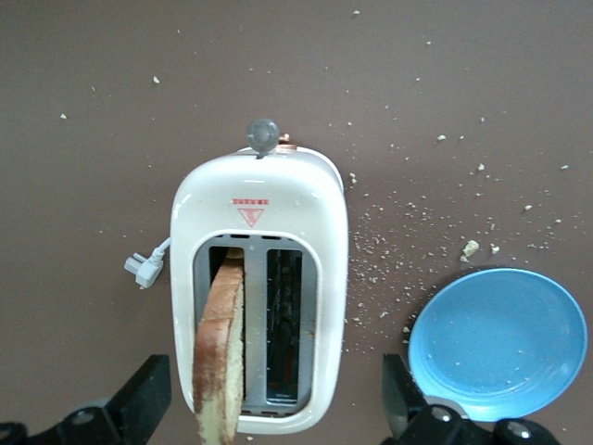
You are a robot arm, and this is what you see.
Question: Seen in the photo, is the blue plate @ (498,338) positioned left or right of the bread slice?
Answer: right

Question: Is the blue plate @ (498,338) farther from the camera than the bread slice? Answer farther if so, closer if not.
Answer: farther

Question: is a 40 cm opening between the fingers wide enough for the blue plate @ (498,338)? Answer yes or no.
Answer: yes

